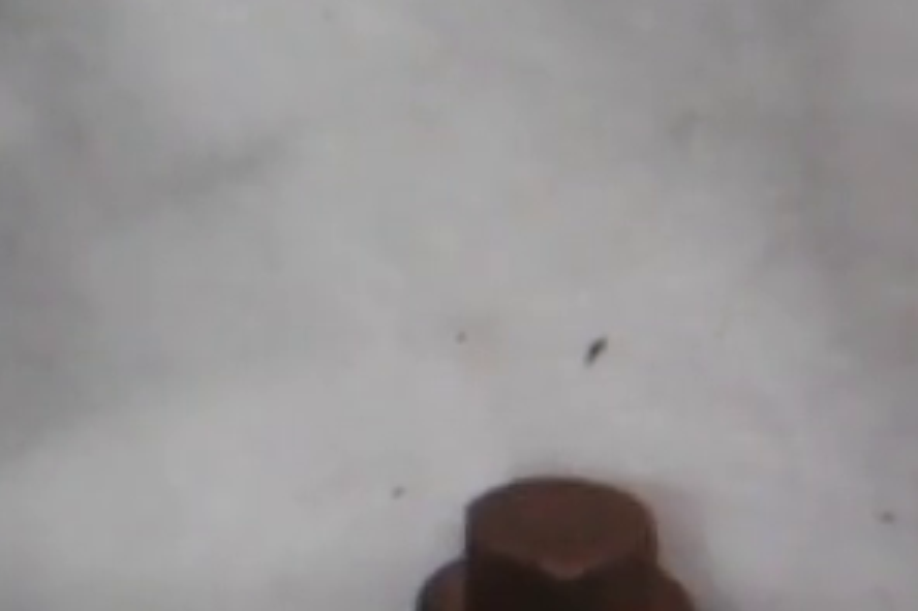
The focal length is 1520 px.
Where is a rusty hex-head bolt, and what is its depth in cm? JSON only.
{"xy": [553, 600], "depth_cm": 10.3}
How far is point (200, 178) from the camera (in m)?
0.118
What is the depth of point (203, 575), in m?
0.126
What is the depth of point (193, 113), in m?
0.117
